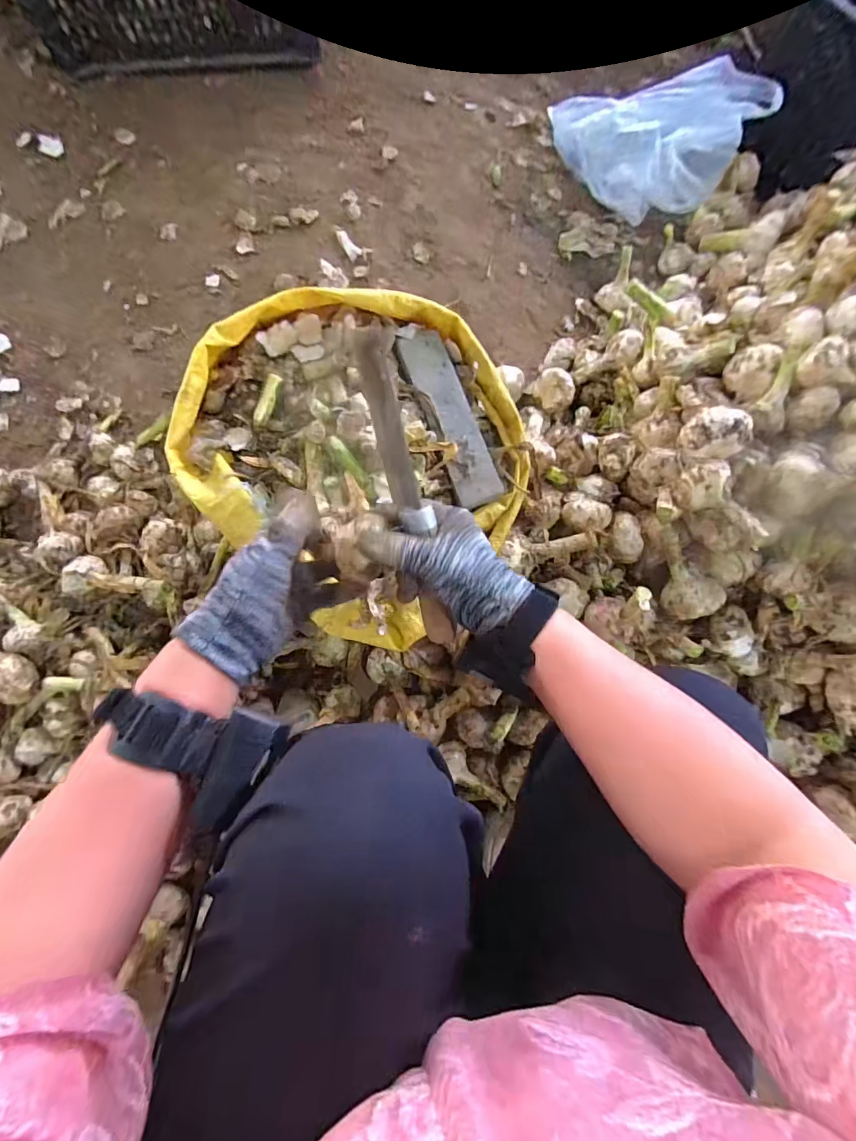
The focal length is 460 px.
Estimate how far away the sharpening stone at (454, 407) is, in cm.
49.0
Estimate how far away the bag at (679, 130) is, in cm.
72.5
